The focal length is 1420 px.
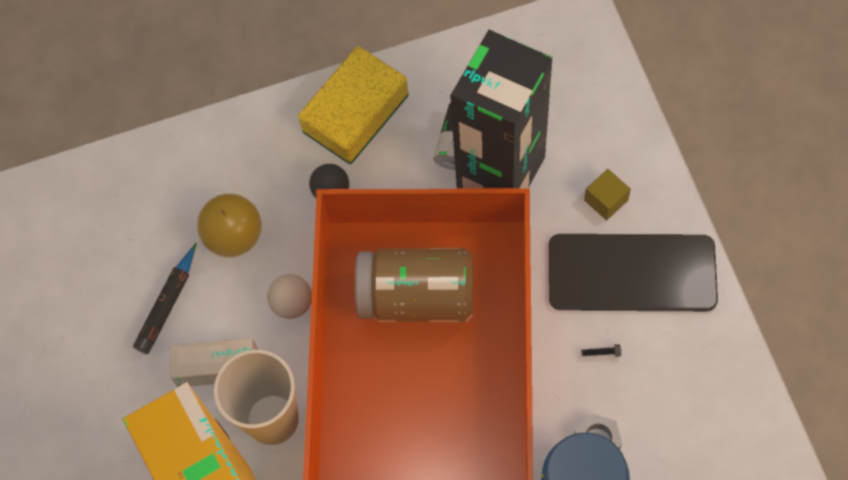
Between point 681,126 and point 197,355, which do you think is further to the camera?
point 681,126

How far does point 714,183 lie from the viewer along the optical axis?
2065mm

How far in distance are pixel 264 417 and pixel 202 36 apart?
39.73 inches

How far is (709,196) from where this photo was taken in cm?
205.8

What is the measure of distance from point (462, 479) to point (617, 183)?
1.053 ft

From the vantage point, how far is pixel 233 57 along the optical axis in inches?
85.86

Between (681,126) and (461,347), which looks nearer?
(461,347)

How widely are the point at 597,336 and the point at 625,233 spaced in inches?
4.31

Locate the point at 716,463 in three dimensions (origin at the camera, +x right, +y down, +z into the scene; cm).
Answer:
(26.7, 20.4, 129.9)

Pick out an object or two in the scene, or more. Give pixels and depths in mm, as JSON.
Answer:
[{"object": "jar", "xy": [414, 285], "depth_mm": 1302}, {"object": "bolt", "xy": [602, 351], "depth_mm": 1333}]

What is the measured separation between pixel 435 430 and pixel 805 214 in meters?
0.92

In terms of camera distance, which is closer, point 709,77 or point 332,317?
point 332,317

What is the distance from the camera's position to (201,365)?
1.32 meters

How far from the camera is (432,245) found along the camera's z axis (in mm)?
1388

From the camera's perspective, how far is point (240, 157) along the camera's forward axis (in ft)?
4.71

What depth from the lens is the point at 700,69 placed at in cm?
213.4

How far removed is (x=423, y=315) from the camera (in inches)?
51.76

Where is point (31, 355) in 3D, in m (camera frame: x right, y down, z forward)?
(-0.378, 0.111, 1.370)
